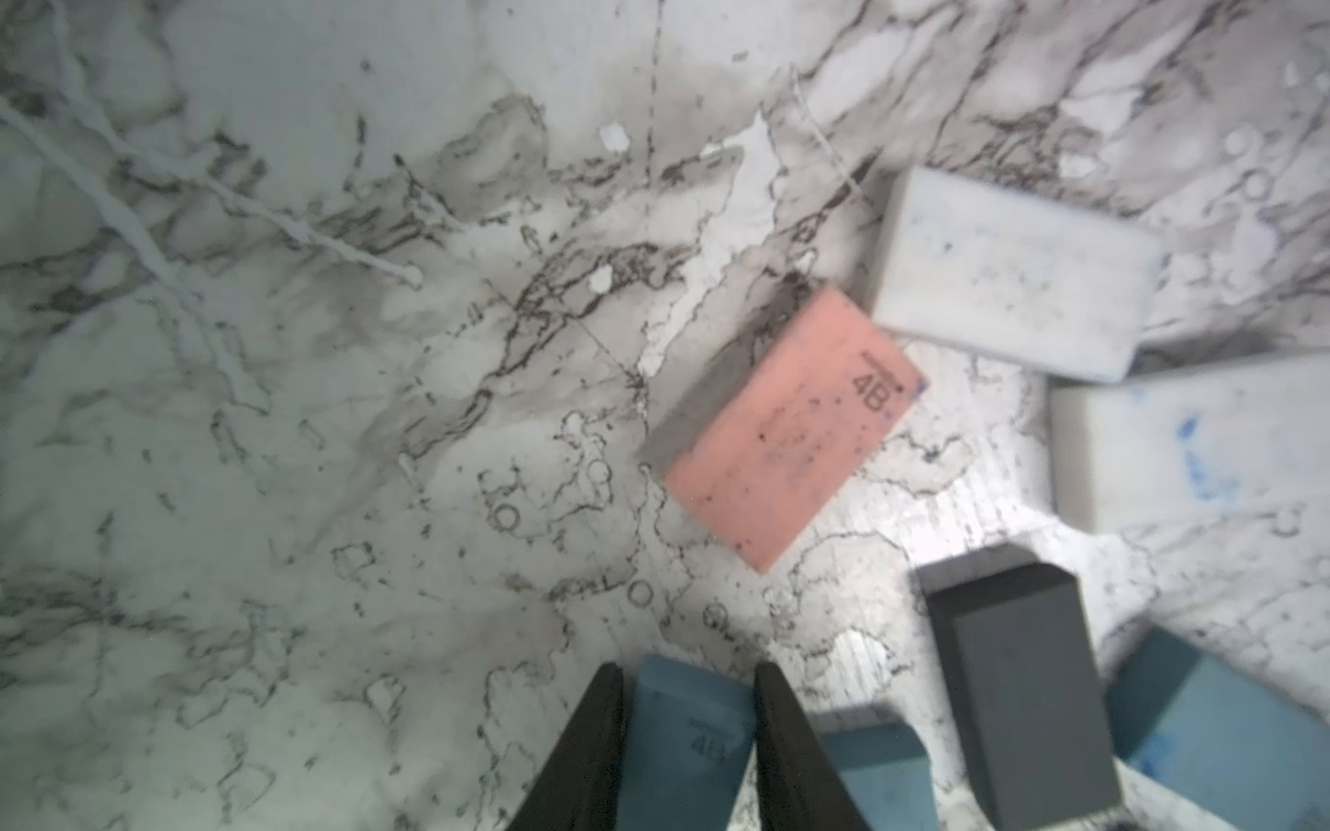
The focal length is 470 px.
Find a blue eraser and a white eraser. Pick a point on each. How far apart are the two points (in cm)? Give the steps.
Blue eraser: at (695, 711), depth ≈ 7.6 cm
White eraser: at (1189, 442), depth ≈ 7.7 cm
Offset in the image plane ≈ 9.2 cm
Depth offset = 7.7 − 7.6 = 0.1 cm
Total distance = √(offset in the image plane² + depth offset²) = √(9.2² + 0.1²) = 9.2 cm
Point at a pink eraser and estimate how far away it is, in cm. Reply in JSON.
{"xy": [833, 385], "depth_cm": 7.5}
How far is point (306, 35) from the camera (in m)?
0.07
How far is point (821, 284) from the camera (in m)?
0.08
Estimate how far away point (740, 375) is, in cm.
7.9
